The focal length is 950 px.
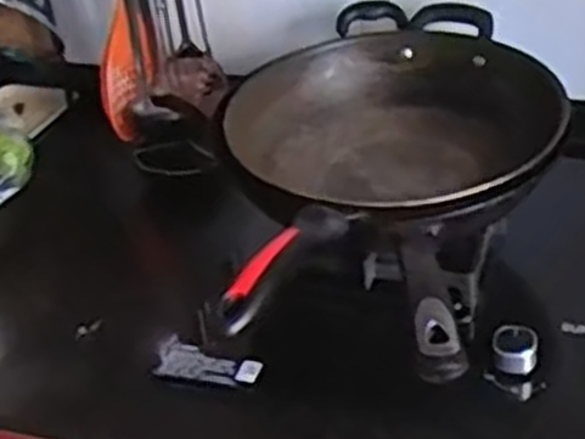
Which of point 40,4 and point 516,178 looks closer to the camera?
point 516,178

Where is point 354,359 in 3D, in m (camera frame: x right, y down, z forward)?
(0.063, 0.140, 0.956)

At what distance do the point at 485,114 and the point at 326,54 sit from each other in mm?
194

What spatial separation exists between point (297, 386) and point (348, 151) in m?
0.260

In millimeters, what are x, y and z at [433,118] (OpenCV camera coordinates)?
(160, -115, 1064)

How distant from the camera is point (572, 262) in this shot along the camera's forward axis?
4.145ft

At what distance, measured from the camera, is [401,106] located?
3.552ft

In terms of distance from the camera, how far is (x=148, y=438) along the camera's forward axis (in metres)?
0.996

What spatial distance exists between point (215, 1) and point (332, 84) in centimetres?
27.1

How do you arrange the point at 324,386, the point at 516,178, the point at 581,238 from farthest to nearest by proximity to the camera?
the point at 581,238 → the point at 324,386 → the point at 516,178

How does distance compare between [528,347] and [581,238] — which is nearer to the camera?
[528,347]

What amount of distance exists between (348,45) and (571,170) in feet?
1.167

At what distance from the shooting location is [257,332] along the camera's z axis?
1.016 metres

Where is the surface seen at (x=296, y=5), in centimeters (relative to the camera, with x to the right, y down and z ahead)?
(0.6, -30.2, 133.0)

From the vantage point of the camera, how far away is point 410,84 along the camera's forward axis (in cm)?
108.4

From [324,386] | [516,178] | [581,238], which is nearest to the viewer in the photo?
[516,178]

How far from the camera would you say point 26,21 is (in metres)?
1.328

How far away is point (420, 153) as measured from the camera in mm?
1041

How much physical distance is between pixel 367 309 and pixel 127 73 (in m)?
0.471

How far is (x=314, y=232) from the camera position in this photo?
75.8cm

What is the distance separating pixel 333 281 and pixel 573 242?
0.449m

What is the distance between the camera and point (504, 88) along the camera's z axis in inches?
41.09

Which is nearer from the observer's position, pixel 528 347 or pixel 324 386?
pixel 528 347
